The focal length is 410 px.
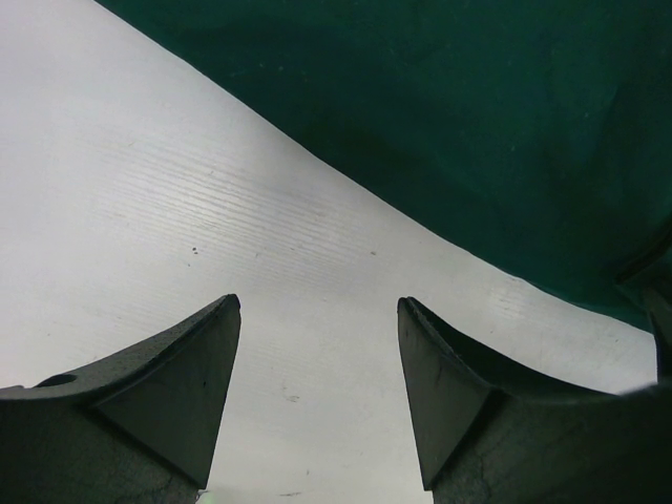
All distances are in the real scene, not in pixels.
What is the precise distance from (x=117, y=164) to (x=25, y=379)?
17.4cm

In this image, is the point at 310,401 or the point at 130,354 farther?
the point at 310,401

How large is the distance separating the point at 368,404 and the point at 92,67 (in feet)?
0.93

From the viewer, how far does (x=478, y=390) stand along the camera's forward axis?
0.228 ft

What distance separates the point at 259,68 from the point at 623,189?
200 mm

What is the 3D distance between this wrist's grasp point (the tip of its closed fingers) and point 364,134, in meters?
0.12

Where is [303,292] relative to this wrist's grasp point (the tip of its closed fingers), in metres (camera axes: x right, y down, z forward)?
(-0.015, 0.007, 0.127)

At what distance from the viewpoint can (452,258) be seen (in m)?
0.28

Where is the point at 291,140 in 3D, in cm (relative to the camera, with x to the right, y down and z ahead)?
(-2.4, -6.7, 23.7)

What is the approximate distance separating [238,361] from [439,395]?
0.740ft

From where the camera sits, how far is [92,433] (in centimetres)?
5.9

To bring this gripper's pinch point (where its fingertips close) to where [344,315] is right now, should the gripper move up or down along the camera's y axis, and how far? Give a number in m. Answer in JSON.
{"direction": "down", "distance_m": 0.023}

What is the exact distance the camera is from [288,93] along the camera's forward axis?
22.0cm

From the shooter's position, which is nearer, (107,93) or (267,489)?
(107,93)

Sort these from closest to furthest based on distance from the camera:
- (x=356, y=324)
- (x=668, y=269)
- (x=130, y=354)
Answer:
(x=130, y=354) → (x=668, y=269) → (x=356, y=324)

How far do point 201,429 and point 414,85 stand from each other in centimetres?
19.3

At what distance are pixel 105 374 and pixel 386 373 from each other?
25.5cm

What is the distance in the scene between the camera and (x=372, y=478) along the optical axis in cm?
35.2

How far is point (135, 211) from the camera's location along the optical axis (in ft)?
0.81

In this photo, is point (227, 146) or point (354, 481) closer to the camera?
point (227, 146)

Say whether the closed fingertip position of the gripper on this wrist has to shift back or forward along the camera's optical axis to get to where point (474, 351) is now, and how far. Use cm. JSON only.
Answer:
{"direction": "back", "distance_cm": 5.6}

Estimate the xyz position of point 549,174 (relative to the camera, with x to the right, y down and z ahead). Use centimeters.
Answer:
(11.9, -4.5, 22.6)

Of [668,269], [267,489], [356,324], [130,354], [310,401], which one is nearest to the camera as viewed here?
[130,354]

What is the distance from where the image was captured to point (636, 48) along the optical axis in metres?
0.20

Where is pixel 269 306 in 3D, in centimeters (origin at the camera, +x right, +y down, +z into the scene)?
(-4.3, 3.3, 27.8)

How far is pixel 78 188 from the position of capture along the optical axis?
237 millimetres

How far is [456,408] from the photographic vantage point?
0.08 meters
